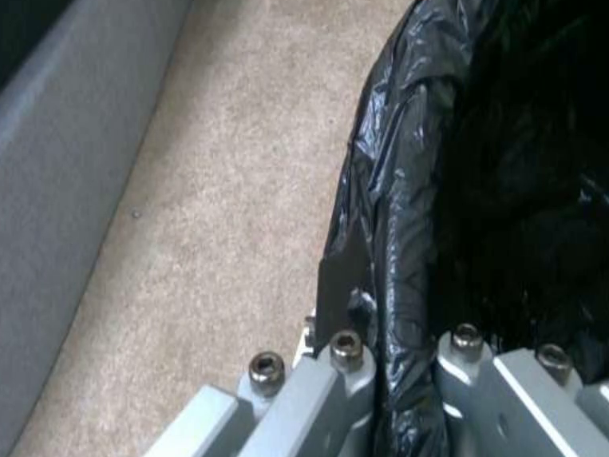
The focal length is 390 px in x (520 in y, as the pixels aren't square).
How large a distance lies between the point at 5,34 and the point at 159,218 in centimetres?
22.6

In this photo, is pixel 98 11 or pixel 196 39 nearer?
pixel 98 11

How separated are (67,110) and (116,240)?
0.14 m

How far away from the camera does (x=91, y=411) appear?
45.1 cm

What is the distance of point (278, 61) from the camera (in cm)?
68.4

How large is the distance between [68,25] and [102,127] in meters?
0.10

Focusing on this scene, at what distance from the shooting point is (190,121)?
25.86 inches

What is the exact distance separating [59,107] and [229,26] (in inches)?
14.56

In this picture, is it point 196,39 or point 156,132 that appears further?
point 196,39

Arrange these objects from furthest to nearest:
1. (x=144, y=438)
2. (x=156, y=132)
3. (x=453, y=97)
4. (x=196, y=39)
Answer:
(x=196, y=39), (x=156, y=132), (x=144, y=438), (x=453, y=97)

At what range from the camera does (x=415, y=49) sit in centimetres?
13.5

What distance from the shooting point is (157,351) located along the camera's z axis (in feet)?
1.54

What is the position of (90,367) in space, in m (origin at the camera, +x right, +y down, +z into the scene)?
(-0.261, 0.128, 0.479)

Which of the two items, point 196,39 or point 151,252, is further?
point 196,39

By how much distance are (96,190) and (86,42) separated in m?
0.14

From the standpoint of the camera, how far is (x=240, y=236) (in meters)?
0.52

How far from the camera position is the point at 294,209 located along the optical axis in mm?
521

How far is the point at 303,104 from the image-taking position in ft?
2.03

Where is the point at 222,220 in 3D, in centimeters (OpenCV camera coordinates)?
(-11.2, -0.6, 54.1)

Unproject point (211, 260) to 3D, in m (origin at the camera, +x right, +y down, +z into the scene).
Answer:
(-0.121, 0.033, 0.513)

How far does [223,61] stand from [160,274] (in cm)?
33.7

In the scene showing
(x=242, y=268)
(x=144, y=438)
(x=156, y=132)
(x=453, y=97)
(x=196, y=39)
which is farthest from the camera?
(x=196, y=39)

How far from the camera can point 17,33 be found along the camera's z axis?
45.2 cm
